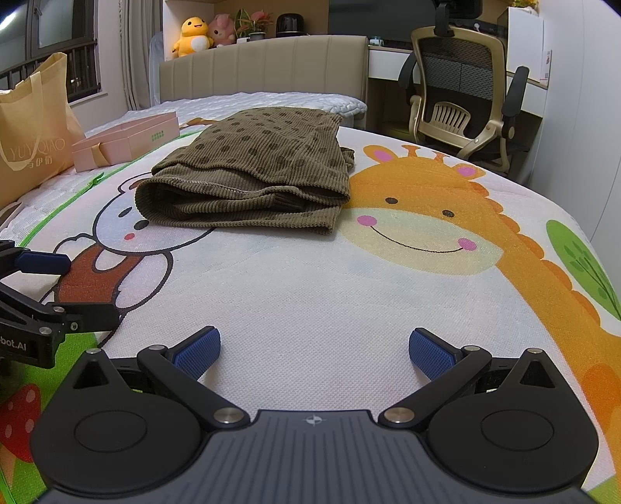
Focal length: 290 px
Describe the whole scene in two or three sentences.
An open black gripper with blue pads faces a white surface printed with cartoon animals, including a smiling giraffe, and a folded brown corduroy item with dark spots lies on it. Part of another black gripper shows at the left edge. Behind are a bed with a beige headboard, a tan bag, a pink box, plush toys on a shelf, and an office chair by a desk.

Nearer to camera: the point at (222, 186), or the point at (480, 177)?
point at (222, 186)

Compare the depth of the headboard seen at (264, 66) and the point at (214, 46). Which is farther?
point at (214, 46)

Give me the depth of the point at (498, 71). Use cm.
69.6

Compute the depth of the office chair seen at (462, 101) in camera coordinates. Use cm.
96.0

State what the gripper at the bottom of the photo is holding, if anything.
Nothing; its jaws are open and empty.

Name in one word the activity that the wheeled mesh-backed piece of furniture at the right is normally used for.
Sitting

